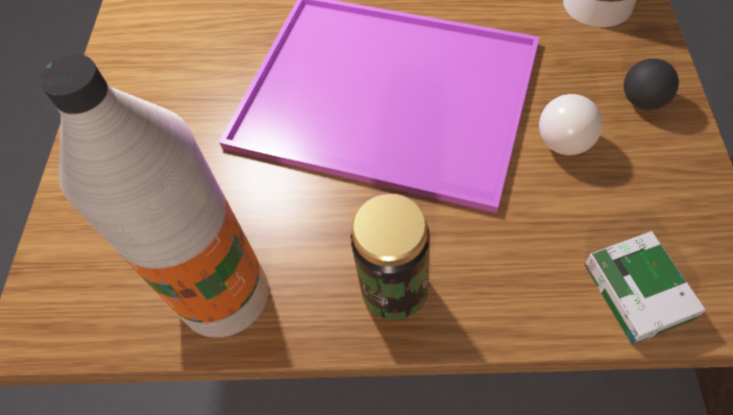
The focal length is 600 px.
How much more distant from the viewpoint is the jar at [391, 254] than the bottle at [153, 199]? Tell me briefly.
Just about 0.083m.
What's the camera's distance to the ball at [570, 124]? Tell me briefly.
0.603m.
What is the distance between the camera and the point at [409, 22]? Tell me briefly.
Somewhere near 0.769m.
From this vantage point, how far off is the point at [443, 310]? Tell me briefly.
Somewhere near 0.575m.
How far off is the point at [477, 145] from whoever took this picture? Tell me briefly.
It's roughly 0.664m from the lens.
